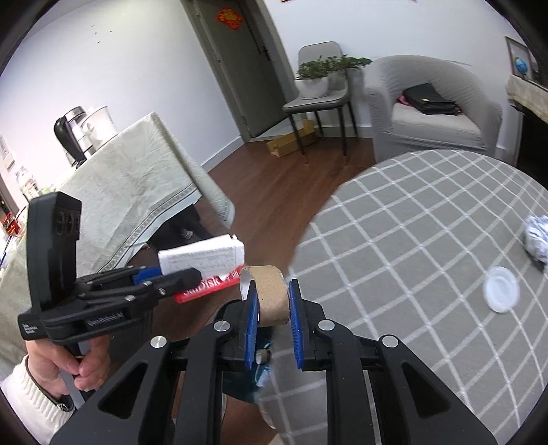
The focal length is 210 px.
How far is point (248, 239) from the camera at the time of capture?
105.8cm

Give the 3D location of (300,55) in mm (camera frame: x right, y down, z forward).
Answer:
(199, -1311, 1153)

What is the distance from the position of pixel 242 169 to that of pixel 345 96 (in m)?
1.023

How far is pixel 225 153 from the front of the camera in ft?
6.928

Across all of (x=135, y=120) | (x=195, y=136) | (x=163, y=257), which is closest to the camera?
(x=163, y=257)

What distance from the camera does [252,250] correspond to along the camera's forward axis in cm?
99.3

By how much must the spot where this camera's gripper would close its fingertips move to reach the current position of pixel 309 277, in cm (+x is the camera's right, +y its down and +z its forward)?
(3.1, 0.5, 5.4)

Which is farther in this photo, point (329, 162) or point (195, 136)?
point (195, 136)

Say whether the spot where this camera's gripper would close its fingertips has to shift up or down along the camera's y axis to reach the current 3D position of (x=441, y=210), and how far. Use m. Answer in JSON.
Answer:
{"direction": "up", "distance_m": 0.059}

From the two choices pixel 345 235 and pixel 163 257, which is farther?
pixel 345 235

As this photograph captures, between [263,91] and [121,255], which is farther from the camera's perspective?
[263,91]

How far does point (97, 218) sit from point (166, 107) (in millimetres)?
1621

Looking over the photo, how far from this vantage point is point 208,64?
159.8 centimetres

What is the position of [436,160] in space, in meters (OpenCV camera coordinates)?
(0.246, -0.107, 0.234)

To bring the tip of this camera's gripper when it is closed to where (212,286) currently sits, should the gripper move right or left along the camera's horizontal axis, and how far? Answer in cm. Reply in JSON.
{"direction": "left", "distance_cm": 5.5}

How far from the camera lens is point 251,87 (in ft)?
6.695

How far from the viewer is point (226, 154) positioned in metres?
2.143

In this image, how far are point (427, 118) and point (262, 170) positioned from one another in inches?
47.02

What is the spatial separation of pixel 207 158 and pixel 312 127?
3.575 feet

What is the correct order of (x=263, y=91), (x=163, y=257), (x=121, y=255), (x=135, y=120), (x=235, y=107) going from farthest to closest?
(x=263, y=91) → (x=235, y=107) → (x=135, y=120) → (x=121, y=255) → (x=163, y=257)

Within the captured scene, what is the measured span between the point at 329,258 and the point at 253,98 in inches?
99.05

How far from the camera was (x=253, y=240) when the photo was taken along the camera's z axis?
1.040 m

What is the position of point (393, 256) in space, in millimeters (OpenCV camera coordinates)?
(108, 23, 167)

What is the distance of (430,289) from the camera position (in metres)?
0.131

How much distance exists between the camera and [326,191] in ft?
3.687

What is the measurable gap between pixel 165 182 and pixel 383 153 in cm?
98.1

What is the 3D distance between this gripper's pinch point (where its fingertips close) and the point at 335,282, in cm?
6.7
